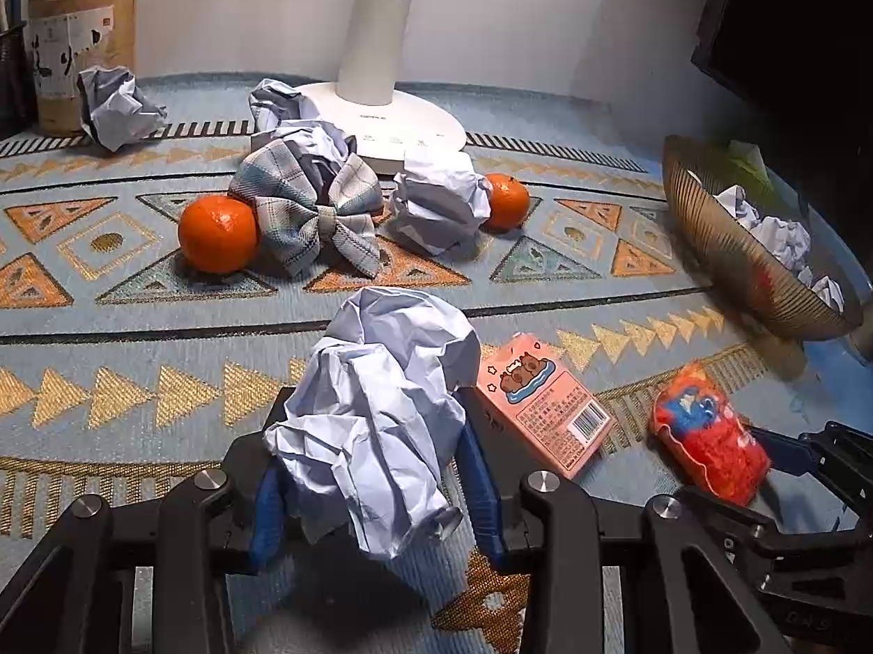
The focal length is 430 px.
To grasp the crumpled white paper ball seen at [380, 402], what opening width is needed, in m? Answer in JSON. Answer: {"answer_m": 0.043}
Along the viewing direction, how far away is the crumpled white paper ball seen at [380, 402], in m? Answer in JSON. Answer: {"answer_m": 0.095}
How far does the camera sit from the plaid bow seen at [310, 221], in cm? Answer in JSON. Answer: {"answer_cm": 19.7}
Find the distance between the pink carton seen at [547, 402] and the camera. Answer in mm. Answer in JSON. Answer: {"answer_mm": 150}
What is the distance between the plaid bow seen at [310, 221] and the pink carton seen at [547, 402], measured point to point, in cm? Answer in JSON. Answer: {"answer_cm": 13.0}
